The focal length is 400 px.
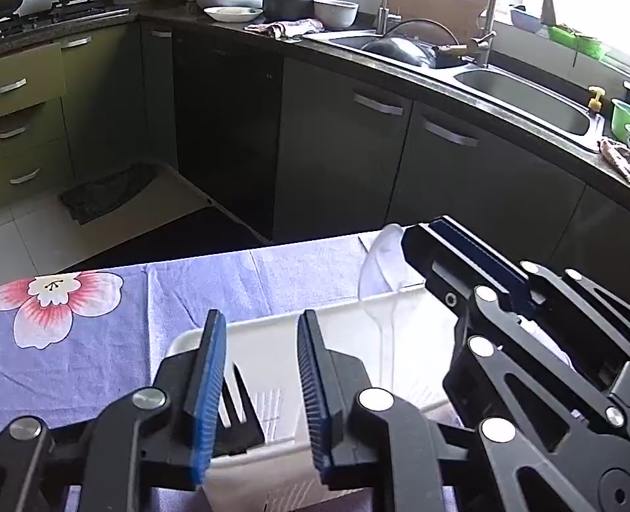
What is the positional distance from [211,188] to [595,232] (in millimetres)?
1372

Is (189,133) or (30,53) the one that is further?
(189,133)

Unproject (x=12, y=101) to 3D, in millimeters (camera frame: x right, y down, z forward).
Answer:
(-1081, -550, 1079)

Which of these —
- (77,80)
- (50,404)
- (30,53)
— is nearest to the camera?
(50,404)

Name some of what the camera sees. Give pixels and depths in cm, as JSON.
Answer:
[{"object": "desk", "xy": [81, 359], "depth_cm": 30.7}]

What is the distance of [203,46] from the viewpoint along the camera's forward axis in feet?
3.882

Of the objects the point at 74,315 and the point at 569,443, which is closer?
the point at 569,443

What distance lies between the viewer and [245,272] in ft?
1.372

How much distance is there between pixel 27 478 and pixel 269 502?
0.174 metres

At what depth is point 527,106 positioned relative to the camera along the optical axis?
968 mm

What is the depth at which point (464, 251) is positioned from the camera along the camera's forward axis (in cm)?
16.2

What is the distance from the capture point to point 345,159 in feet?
3.335

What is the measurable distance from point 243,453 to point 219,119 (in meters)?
1.345

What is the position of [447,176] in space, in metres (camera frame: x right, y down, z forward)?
(0.289, -0.166, 0.830)

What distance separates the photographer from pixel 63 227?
1.462m

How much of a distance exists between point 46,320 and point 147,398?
0.338 metres

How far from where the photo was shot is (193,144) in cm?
152.1

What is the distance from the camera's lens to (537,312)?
0.147 m
